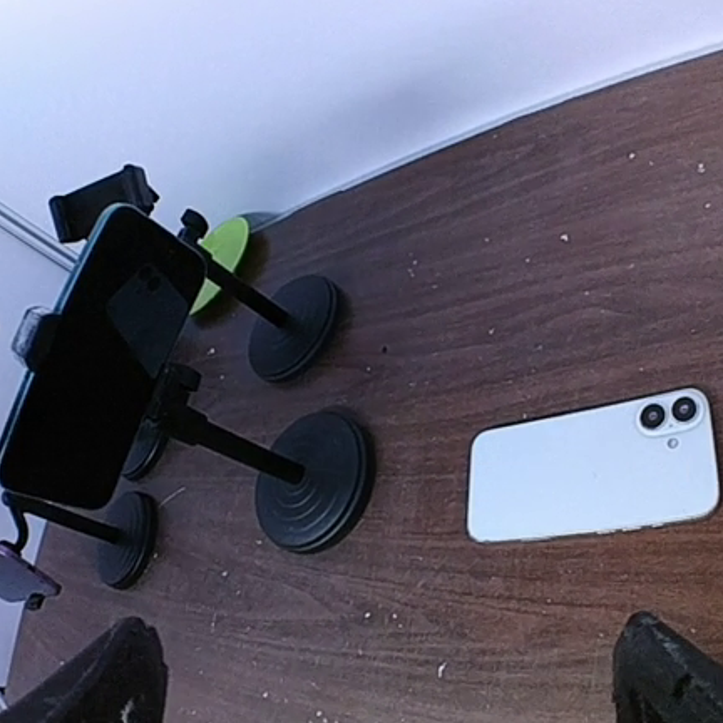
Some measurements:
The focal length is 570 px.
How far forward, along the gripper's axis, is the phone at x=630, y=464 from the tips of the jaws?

0.167 m

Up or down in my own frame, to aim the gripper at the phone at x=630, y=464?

down

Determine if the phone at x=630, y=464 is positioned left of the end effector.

no

